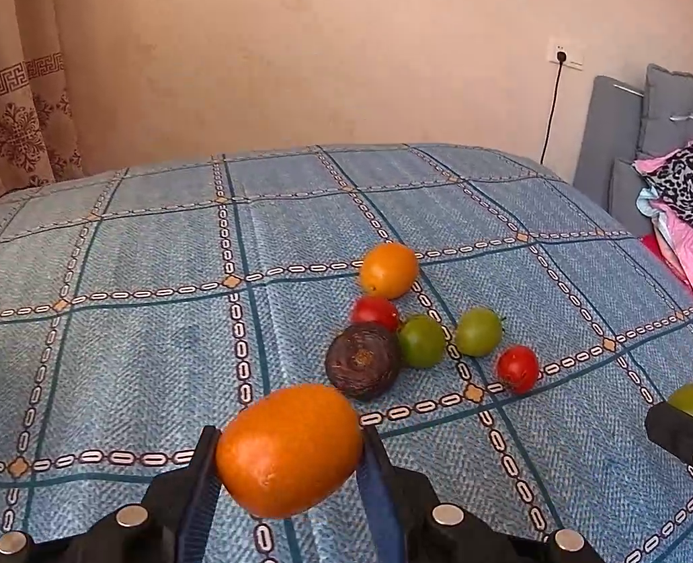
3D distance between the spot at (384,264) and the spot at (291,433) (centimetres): 18.1
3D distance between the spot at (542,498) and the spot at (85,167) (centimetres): 120.9
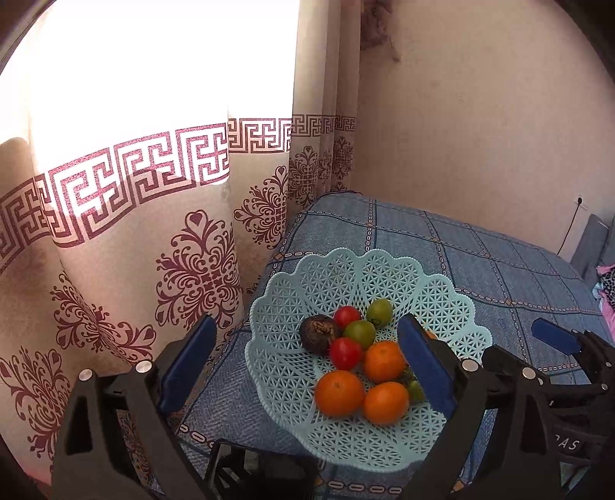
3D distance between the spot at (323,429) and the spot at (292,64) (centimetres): 40.2
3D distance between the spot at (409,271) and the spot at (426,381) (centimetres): 18.6
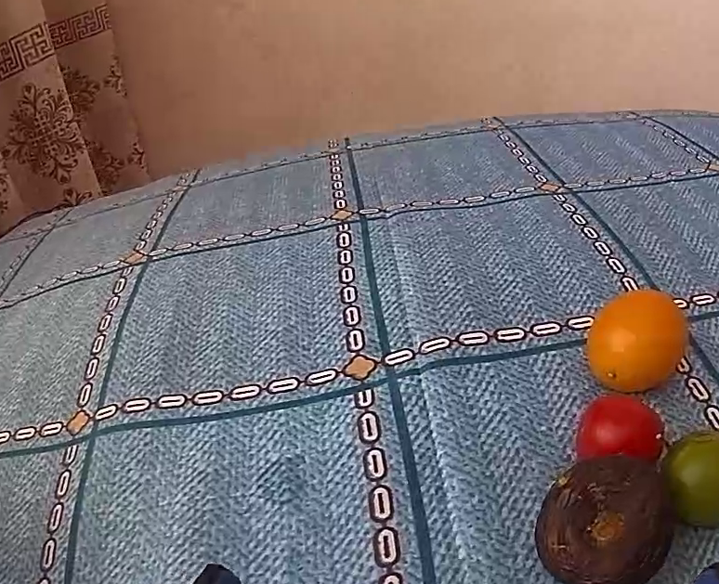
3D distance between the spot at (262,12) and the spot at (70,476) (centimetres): 92.9
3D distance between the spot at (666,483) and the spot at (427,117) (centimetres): 99.6
